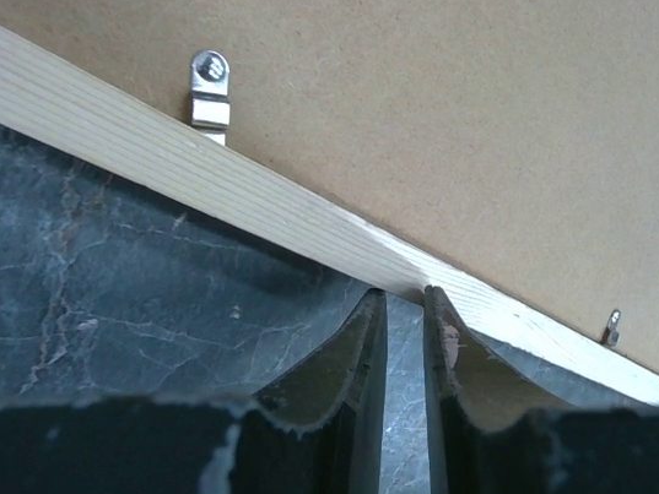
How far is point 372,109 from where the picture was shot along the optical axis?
13.8 cm

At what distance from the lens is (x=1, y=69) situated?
10.0 cm

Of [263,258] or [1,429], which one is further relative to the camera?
[263,258]

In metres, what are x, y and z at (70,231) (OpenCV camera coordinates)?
(-0.054, -0.004, 0.121)

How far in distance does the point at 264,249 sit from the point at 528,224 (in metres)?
0.094

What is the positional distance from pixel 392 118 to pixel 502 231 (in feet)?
0.197

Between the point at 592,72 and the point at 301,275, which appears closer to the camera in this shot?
the point at 301,275

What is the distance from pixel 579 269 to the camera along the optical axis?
201mm

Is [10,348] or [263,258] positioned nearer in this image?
[10,348]

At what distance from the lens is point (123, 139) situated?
110 mm

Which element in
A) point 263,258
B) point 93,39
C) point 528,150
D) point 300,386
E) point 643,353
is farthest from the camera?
point 643,353

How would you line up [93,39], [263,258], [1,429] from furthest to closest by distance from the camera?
[263,258], [93,39], [1,429]

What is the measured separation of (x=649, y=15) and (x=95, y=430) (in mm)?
226

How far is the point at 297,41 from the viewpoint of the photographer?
12.5 cm

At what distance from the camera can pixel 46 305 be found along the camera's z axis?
12.2 centimetres

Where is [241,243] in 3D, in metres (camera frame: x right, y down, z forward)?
(-0.022, -0.001, 0.139)

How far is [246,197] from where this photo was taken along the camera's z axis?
124mm

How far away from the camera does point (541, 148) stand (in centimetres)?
17.3

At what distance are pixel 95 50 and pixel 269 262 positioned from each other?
2.46 inches

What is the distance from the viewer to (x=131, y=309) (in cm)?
13.1

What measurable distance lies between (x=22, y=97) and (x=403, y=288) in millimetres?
98

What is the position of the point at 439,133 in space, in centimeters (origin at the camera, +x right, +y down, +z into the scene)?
(3.2, -3.3, 15.0)

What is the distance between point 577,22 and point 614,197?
7.3 cm
